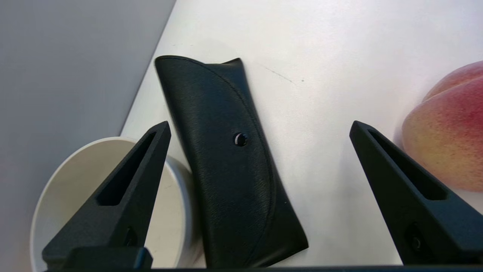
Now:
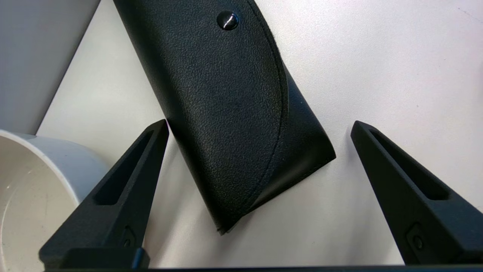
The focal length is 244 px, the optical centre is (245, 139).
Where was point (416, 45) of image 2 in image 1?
[335, 163]
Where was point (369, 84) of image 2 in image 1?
[304, 197]
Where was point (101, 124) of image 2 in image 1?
hidden
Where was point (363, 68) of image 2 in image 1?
[298, 185]
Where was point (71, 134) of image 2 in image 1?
hidden
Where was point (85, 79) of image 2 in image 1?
hidden
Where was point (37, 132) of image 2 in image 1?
hidden
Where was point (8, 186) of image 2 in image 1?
out of view
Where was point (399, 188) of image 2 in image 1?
on the gripper
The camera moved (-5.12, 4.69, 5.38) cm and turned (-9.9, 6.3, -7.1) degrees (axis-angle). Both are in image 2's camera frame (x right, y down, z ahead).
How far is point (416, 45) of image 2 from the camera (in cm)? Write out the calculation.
Match in image 1: (335, 163)
Lens distortion: small
With the camera's turn undone = (335, 163) rotated by (9.9, -6.3, 7.1) degrees = (304, 130)
Shift in x = 304 - 416 = -112 px
Pixels from centre = 304 - 245 = 59 px
Depth = (focal length * move right - pixels from centre * move ahead) / shift = (244 * (-5.12) - 59 * 5.38) / (-112) = (-1249.28 - 317.42) / (-112) = -1566.7 / (-112) = 14.0 cm
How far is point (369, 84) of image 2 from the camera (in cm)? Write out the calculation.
Match in image 1: (304, 197)
Lens distortion: small
With the camera's turn undone = (304, 197) rotated by (9.9, -6.3, 7.1) degrees = (270, 158)
Shift in x = 270 - 369 = -99 px
Pixels from centre = 270 - 245 = 25 px
Depth = (focal length * move right - pixels from centre * move ahead) / shift = (244 * (-5.12) - 25 * 5.38) / (-99) = (-1249.28 - 134.5) / (-99) = -1383.78 / (-99) = 14.0 cm
